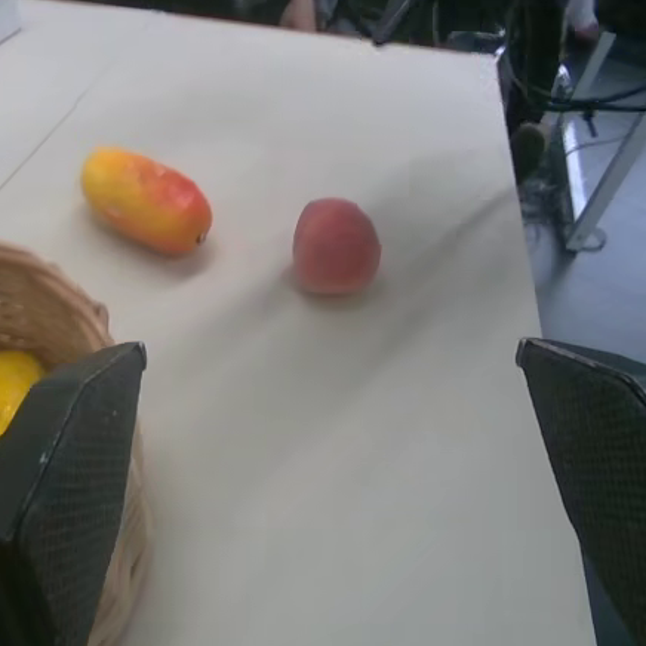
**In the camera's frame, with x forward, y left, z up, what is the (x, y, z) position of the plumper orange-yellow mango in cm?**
(37.0, 7.7, 7.6)

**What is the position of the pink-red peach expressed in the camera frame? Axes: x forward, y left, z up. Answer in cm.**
(34.1, -4.2, 4.0)

